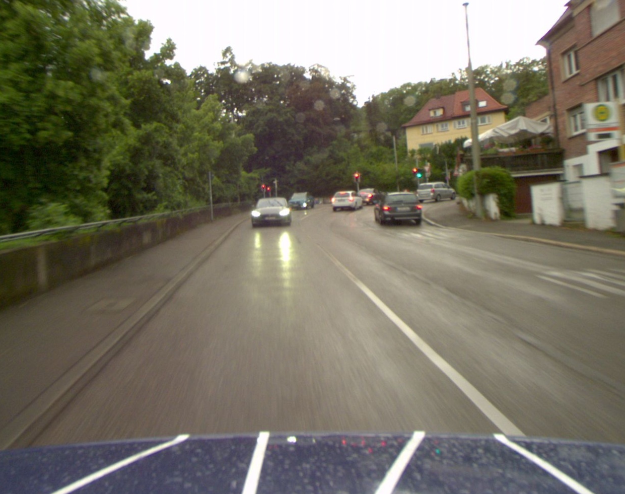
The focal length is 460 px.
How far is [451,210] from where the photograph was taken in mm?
26960

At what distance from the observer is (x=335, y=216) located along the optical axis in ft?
95.4

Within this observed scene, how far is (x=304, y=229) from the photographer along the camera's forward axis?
20669mm

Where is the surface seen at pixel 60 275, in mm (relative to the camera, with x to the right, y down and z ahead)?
(-4363, 474, 7511)

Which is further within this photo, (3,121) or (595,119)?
(595,119)

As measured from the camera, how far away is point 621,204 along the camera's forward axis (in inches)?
493

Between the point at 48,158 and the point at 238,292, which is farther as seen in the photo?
the point at 48,158

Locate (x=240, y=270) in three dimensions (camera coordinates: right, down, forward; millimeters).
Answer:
(-1674, 492, 10234)

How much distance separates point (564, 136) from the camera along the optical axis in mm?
24331

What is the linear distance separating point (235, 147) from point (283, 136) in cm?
3536

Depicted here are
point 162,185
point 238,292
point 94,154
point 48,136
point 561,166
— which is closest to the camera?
point 238,292

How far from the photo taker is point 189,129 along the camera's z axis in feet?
93.4

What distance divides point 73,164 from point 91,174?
0.67 metres

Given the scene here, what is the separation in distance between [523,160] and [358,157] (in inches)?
1907

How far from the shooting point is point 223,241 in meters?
16.0

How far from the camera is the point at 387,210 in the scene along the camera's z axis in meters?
19.9

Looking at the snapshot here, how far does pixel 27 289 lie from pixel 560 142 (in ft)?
83.6

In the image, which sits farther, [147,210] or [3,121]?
[147,210]

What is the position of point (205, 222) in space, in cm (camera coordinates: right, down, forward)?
(-623, -143, 2540)

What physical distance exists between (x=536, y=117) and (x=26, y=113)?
26.7 meters

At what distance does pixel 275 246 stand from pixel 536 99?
2107 centimetres

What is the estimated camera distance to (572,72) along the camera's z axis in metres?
23.3

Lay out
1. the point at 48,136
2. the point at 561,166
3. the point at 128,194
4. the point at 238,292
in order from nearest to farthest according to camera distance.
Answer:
the point at 238,292
the point at 48,136
the point at 128,194
the point at 561,166
